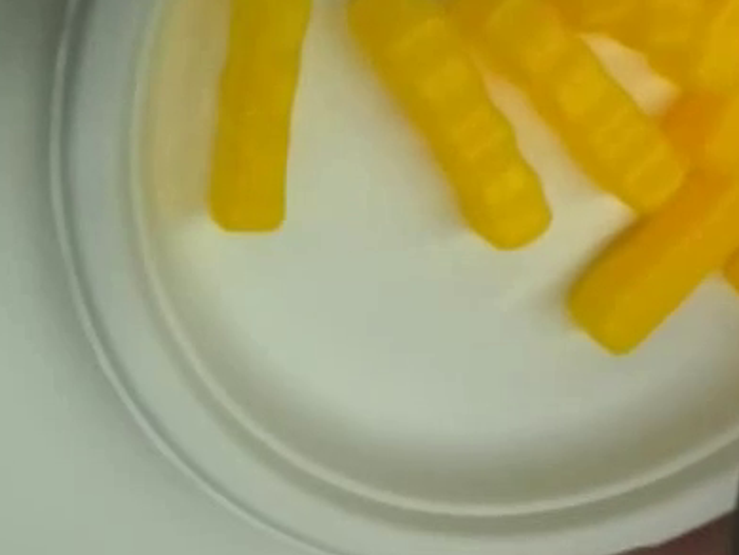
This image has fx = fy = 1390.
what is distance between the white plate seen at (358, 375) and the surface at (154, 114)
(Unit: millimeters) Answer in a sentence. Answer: distance from the white plate seen at (358, 375) to the surface at (154, 114) is roughly 71 millimeters
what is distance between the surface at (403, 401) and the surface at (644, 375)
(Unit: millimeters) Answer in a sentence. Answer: distance from the surface at (403, 401) to the surface at (644, 375) is roughly 51 millimeters
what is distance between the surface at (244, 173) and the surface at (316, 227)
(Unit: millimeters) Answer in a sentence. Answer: distance from the surface at (244, 173) to the surface at (316, 227) is roughly 27 millimeters
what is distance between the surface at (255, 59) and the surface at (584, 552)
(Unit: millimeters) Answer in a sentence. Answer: distance from the surface at (255, 59) to the surface at (584, 552) is roughly 129 millimeters
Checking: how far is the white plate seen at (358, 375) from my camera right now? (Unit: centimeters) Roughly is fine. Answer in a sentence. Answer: The depth of the white plate seen at (358, 375) is 28 centimeters.
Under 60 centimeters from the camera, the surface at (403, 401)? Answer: Yes.
